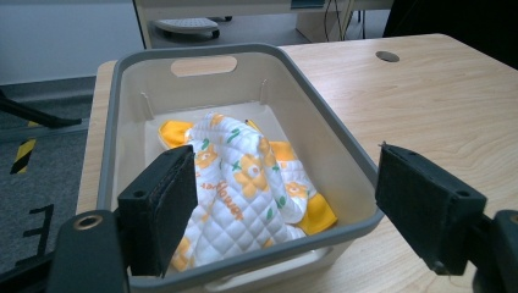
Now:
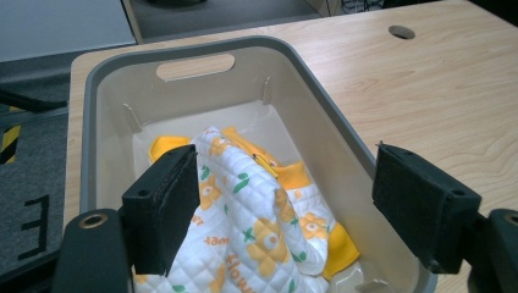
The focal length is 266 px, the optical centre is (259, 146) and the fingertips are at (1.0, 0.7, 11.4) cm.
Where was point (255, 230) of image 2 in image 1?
[242, 162]
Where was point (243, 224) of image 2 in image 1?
[233, 159]
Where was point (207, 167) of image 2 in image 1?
[207, 139]
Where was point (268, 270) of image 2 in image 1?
[249, 193]
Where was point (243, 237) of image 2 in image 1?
[232, 168]
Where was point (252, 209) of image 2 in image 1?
[240, 149]
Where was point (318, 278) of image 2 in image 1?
[297, 228]
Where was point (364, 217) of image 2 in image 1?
[343, 189]
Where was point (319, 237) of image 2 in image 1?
[299, 196]
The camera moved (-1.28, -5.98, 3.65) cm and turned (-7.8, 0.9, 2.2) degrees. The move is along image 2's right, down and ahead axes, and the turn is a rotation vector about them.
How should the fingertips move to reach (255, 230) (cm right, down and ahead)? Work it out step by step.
Same point in image 1: (242, 162)
Lens distortion: small
Corrected for the turn = (242, 162) rotated by (7.8, -0.9, -2.2) degrees = (238, 126)
Shift in y = 126 - 230 = -104 px
Pixels from centre = 126 - 146 = -20 px
Depth = (focal length * move down - pixels from centre * move ahead) / shift = (266 * (-5.98) - (-20) * 3.65) / (-104) = (-1590.68 - (-73)) / (-104) = -1517.68 / (-104) = 14.6 cm
Right of the camera = (x - centre x) * depth / focal length = (255 - 259) * 14.6 / 266 = -0.2 cm
Down from the camera = (y - centre y) * depth / focal length = (230 - 146) * 14.6 / 266 = 4.6 cm
From the fingertips = (right, down, depth) - fingertips = (-0.2, 4.6, 14.6) - (1.0, 0.7, 11.4) = (-1.2, 3.9, 3.2) cm
Would the fingertips close on that exact spot? no
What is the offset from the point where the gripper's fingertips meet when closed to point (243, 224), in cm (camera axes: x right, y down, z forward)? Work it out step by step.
Same point in image 1: (233, 159)
Lens distortion: small
Corrected for the turn = (233, 159) rotated by (7.8, -0.9, -2.2) degrees = (229, 124)
Shift in y = 124 - 224 = -100 px
Pixels from centre = 124 - 146 = -22 px
Depth = (focal length * move down - pixels from centre * move ahead) / shift = (266 * (-5.98) - (-22) * 3.65) / (-100) = (-1590.68 - (-80.3)) / (-100) = -1510.38 / (-100) = 15.1 cm
Right of the camera = (x - centre x) * depth / focal length = (243 - 259) * 15.1 / 266 = -0.9 cm
Down from the camera = (y - centre y) * depth / focal length = (224 - 146) * 15.1 / 266 = 4.4 cm
From the fingertips = (right, down, depth) - fingertips = (-0.9, 4.4, 15.1) - (1.0, 0.7, 11.4) = (-1.9, 3.7, 3.7) cm
Would the fingertips close on that exact spot? no
